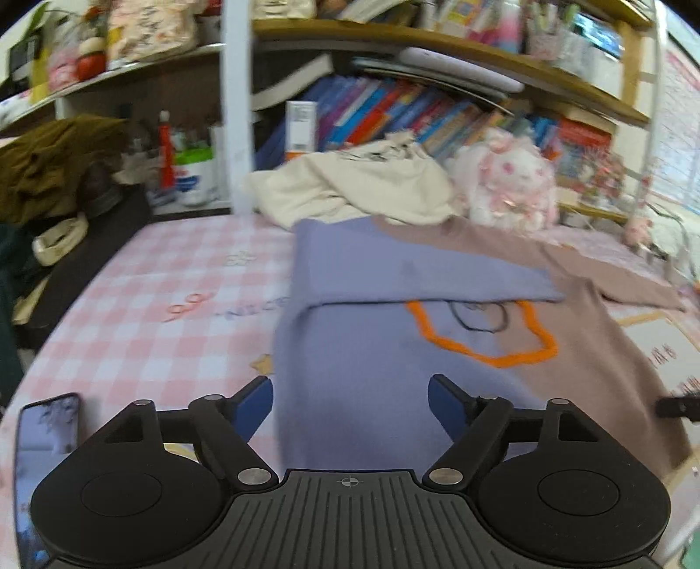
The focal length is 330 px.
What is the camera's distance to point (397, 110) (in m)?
0.519

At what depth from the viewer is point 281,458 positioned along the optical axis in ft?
0.593

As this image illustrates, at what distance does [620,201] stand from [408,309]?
78.4cm

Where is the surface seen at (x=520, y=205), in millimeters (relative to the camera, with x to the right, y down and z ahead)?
(285, -162, 480)

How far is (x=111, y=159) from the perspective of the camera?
1.405 feet

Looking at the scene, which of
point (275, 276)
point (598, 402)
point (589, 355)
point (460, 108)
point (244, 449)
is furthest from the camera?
point (460, 108)

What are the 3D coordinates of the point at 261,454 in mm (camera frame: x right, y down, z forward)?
(-57, 96, 185)

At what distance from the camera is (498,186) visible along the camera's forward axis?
1.538 feet

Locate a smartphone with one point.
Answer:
(44,459)

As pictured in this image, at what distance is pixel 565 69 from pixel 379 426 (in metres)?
0.661

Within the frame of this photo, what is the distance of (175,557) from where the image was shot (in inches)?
1.35

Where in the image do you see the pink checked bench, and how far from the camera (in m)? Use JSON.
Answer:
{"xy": [145, 315], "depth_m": 0.288}

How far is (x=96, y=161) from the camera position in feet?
1.152

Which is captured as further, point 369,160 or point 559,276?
point 369,160

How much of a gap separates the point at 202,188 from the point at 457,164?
1.492ft

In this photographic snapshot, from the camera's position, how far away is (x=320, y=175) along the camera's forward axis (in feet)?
1.542

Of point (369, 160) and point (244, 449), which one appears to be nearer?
point (244, 449)

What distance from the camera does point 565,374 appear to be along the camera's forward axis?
0.776 ft

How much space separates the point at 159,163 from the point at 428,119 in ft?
1.819
